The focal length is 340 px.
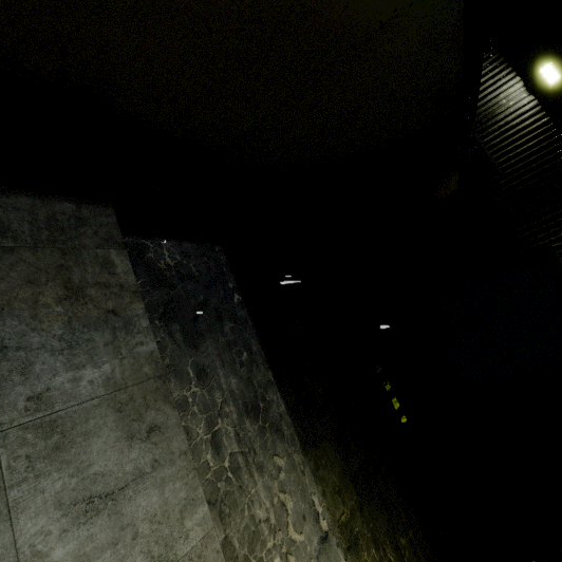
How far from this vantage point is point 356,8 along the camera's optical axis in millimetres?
2406

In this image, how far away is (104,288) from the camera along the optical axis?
9.37 ft

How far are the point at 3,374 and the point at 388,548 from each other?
6.26m

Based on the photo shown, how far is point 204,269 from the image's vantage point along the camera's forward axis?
4947mm

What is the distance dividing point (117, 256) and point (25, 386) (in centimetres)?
134

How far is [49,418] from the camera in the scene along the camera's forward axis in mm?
2165

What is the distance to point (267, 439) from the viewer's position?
14.8 ft

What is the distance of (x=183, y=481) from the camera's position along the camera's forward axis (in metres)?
2.72

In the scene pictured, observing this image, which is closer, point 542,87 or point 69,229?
point 69,229

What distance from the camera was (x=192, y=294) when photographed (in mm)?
4507

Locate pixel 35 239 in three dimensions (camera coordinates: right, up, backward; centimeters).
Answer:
(-196, 33, -256)

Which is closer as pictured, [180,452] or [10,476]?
[10,476]

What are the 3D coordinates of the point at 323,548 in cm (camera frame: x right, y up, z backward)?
(52, -337, -449)

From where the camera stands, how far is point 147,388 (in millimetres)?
2799

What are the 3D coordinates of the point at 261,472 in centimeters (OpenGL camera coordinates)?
(-25, -228, -415)

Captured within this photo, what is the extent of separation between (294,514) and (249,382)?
64.0 inches

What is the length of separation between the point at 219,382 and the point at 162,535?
1.86m

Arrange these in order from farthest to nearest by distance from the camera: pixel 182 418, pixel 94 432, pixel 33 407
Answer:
1. pixel 182 418
2. pixel 94 432
3. pixel 33 407

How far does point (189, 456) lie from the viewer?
9.34ft

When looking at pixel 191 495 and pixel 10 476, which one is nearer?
pixel 10 476

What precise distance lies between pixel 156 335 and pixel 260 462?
2.01 m

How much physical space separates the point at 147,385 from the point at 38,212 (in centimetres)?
170

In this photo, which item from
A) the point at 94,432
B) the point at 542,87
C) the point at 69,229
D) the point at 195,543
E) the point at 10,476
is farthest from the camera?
the point at 542,87
